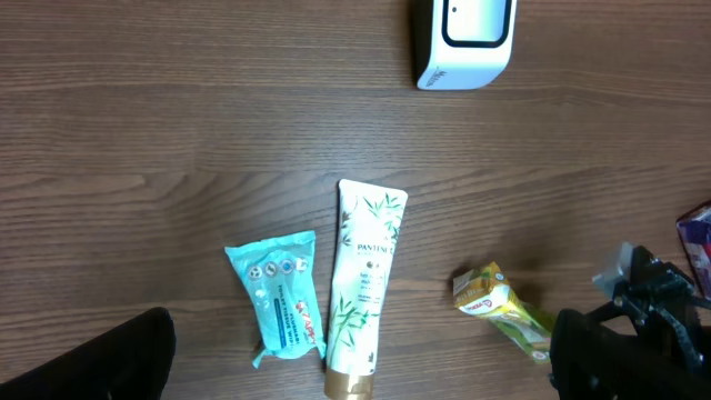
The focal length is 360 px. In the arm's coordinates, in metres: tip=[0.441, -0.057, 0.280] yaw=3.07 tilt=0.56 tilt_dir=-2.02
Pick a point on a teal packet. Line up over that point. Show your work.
Teal packet: at (272, 261)
Going straight down, the gripper lands at: (293, 250)
Error right in the picture ≈ -0.019 m
Error up in the picture ≈ -0.009 m
Picture right, in the arm's axes = (cos(yaw), sin(yaw)) = (cos(3.07), sin(3.07)) = (-0.997, 0.072)
Picture up, in the arm's axes = (-sin(yaw), cos(yaw)) = (-0.072, -0.997)
Move = error right × picture right + error up × picture up = -0.019 × (-0.997, 0.072) + (-0.009) × (-0.072, -0.997) = (0.020, 0.008) m
Target = tip + move = (0.441, -0.057) + (0.020, 0.008) = (0.461, -0.049) m
Length of the move = √(0.020² + 0.008²) = 0.022 m
Lined up before the move (within 0.02 m)? 0.022 ≥ 0.02, so no
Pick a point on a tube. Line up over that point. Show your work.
Tube: at (371, 203)
Going straight down, the gripper lands at: (293, 250)
Error right in the picture ≈ 0.079 m
Error up in the picture ≈ 0.048 m
Picture right, in the arm's axes = (cos(yaw), sin(yaw)) = (cos(3.07), sin(3.07)) = (-0.997, 0.072)
Picture up, in the arm's axes = (-sin(yaw), cos(yaw)) = (-0.072, -0.997)
Move = error right × picture right + error up × picture up = 0.079 × (-0.997, 0.072) + 0.048 × (-0.072, -0.997) = (-0.082, -0.042) m
Target = tip + move = (0.441, -0.057) + (-0.082, -0.042) = (0.359, -0.099) m
Length of the move = √((-0.082)² + (-0.042)²) = 0.092 m
Lined up before the move (within 0.02 m)? 0.092 ≥ 0.02, so no
